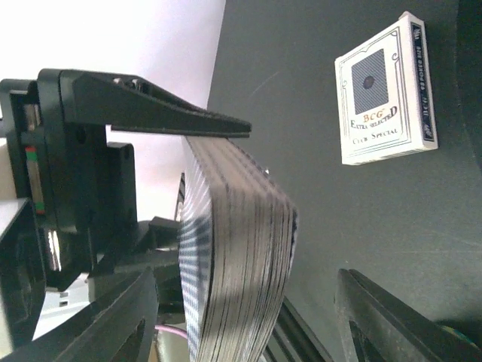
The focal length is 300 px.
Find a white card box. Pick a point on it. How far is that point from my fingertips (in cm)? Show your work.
Where the fingertips would meet: pixel (246, 284), depth ≈ 9.6 cm
White card box: pixel (384, 88), depth ≈ 20.2 cm
Forward = object depth - fingertip depth = 20.2 - 9.6 = 10.6 cm
Right of the fingertips ≈ 9.9 cm
Down from the fingertips ≈ -9.8 cm
Straight-line distance = √(forward² + right² + down²) = √(10.6² + 9.9² + (-9.8)²) = 17.5 cm
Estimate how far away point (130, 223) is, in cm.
18.5
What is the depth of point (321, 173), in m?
0.282
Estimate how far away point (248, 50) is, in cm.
42.1
